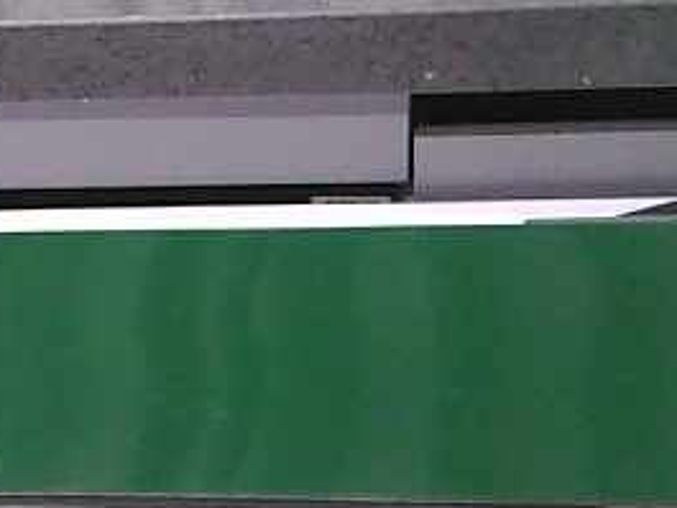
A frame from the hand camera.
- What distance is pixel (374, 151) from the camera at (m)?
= 0.61
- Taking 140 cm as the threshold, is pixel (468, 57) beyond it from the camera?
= No.
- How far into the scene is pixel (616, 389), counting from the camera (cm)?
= 34
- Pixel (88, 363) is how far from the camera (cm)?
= 35
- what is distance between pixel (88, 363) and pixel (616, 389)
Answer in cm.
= 14
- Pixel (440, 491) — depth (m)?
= 0.30
